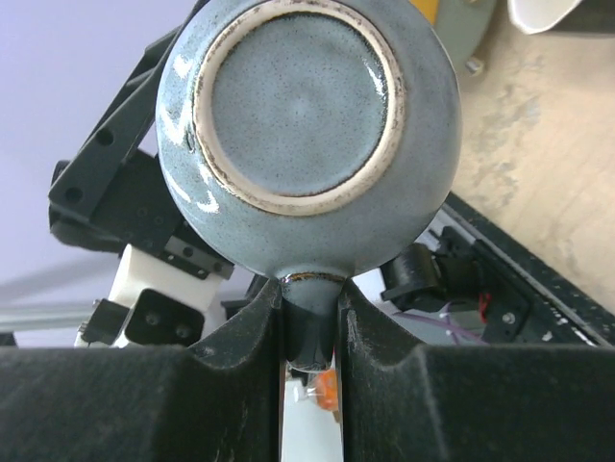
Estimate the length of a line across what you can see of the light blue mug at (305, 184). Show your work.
Real span ≈ 8.3 cm
Edges: (168, 184), (451, 184)
Span in pixels = 451 − 168 = 283 px
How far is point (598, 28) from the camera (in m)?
0.299
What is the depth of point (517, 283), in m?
0.469
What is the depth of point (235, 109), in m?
0.098
